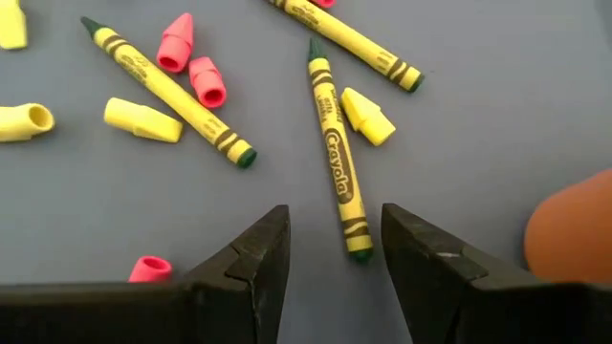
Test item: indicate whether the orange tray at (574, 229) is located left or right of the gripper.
right
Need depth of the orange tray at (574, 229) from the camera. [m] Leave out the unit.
0.091
